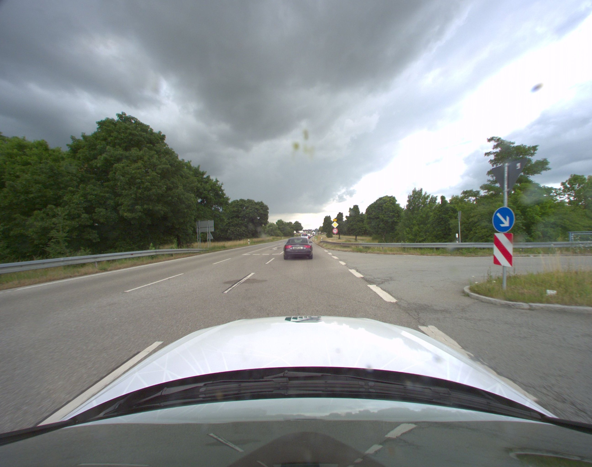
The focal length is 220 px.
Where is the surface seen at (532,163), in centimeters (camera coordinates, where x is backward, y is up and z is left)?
(-1970, 602, -2062)

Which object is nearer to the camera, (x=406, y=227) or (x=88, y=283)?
(x=88, y=283)

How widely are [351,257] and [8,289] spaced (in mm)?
14389

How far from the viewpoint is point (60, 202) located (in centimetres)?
1478

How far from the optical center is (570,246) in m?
13.2

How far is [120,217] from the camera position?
18.2 metres

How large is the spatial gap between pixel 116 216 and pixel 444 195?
33.8 metres

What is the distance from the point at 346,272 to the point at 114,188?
1835 cm

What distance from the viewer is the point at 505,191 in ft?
66.3

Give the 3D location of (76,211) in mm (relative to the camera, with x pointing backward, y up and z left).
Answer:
(-14334, 1289, 14461)

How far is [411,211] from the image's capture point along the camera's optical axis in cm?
3691

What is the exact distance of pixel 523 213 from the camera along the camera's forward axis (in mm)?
16127

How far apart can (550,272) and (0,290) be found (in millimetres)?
15834

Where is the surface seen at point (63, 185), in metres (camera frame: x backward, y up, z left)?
(-14.80, 3.12, 15.81)

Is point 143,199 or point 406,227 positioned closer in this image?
point 143,199

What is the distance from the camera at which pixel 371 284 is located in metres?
6.65

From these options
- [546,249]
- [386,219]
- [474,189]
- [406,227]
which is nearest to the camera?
[546,249]

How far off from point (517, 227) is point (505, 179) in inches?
269

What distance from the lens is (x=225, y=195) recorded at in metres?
33.5

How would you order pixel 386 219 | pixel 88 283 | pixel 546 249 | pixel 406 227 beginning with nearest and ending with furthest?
pixel 88 283 → pixel 546 249 → pixel 406 227 → pixel 386 219

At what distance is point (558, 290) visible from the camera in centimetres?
467

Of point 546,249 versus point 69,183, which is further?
point 69,183

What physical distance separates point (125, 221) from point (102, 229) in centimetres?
187
